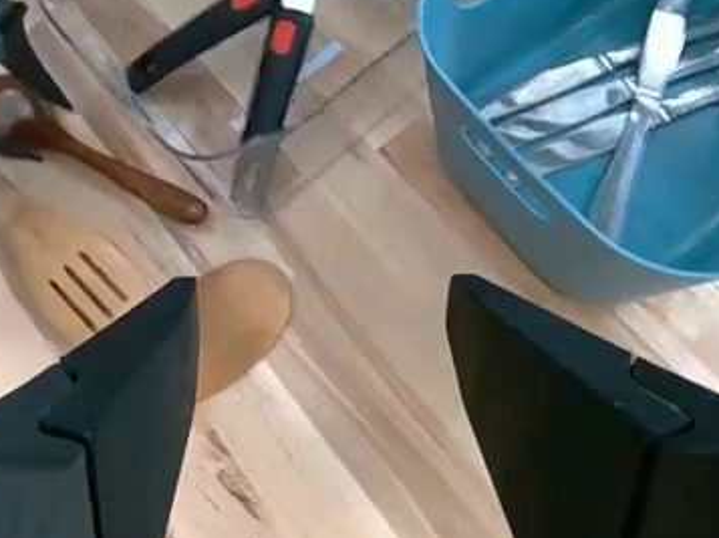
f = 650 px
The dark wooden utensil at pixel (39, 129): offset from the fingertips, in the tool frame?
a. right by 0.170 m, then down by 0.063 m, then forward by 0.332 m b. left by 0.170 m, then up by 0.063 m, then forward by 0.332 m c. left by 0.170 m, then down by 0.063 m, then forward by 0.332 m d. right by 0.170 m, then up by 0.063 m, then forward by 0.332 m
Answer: c
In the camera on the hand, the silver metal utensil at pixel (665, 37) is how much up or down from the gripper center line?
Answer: up by 0.003 m
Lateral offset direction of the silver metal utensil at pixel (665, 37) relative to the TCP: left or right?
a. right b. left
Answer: a
